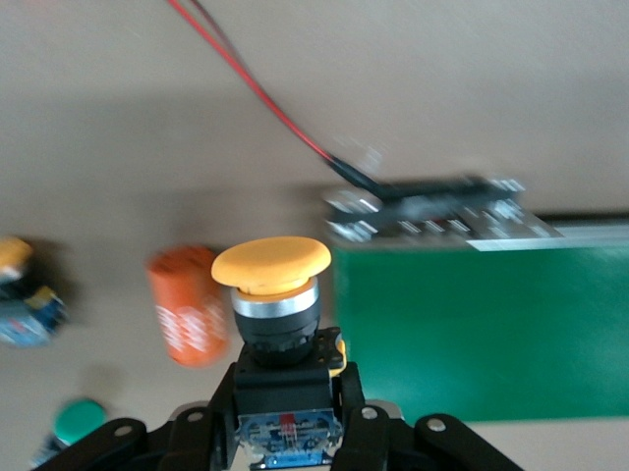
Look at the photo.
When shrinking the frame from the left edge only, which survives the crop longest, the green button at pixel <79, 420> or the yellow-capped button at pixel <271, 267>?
The yellow-capped button.
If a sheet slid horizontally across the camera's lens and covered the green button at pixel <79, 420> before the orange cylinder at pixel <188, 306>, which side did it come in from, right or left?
Left.
